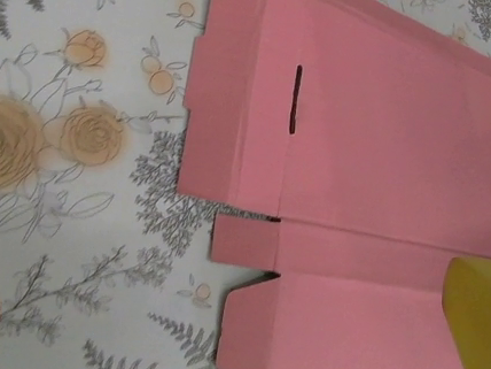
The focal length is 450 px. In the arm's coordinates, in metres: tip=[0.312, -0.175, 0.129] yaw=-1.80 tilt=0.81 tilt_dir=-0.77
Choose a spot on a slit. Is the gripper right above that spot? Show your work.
Slit: pixel (299, 70)
Where the gripper would land: (92, 252)
Error right in the picture ≈ 0.108 m
Error up in the picture ≈ 0.093 m
Picture right, in the arm's axes = (cos(yaw), sin(yaw)) = (cos(-1.80), sin(-1.80)) = (-0.227, -0.974)
Picture up, in the arm's axes = (-sin(yaw), cos(yaw)) = (0.974, -0.227)
Move = error right · picture right + error up · picture up = 0.108 · (-0.227, -0.974) + 0.093 · (0.974, -0.227) = (0.066, -0.126) m
Target = tip + move = (0.312, -0.175) + (0.066, -0.126) = (0.378, -0.301) m
Distance to move = √(0.066² + (-0.126)²) = 0.142 m
Lined up (within 0.02 m)? 0.142 ≥ 0.02, so no
